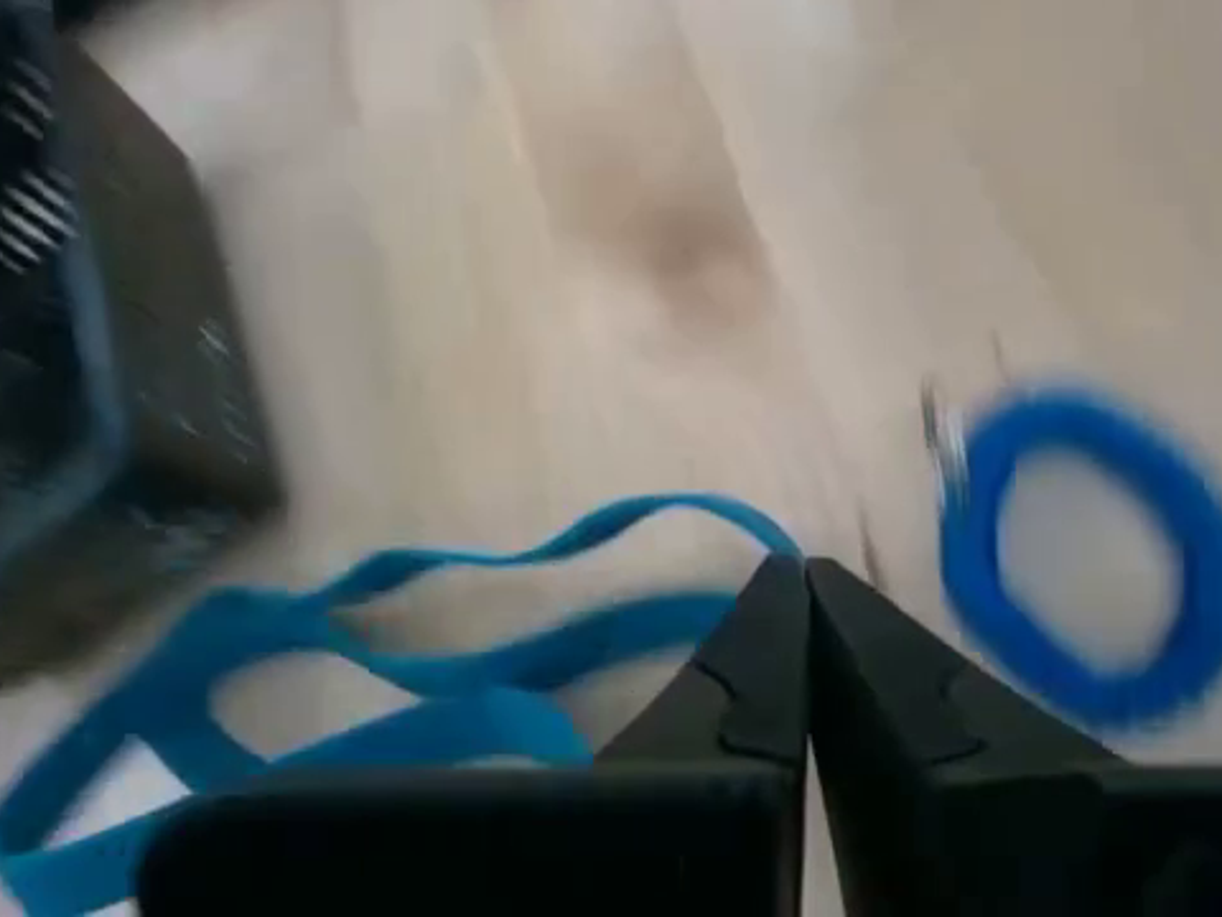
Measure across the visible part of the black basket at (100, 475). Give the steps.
Actual size ≈ 13.7 cm
Edge pixels: (99, 72), (99, 627)
Apparent size = 627 - 72 = 555 px
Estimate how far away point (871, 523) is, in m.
0.152
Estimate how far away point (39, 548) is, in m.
0.152
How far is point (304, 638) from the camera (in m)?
0.182
